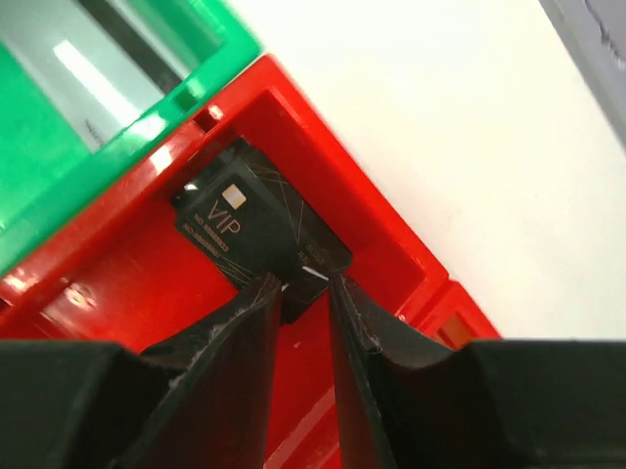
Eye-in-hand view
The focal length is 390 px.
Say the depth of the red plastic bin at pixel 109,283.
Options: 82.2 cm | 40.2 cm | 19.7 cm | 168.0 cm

19.7 cm

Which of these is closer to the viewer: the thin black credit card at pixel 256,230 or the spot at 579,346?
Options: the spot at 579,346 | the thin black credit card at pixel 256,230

the spot at 579,346

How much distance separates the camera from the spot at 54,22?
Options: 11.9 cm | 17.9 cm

17.9 cm

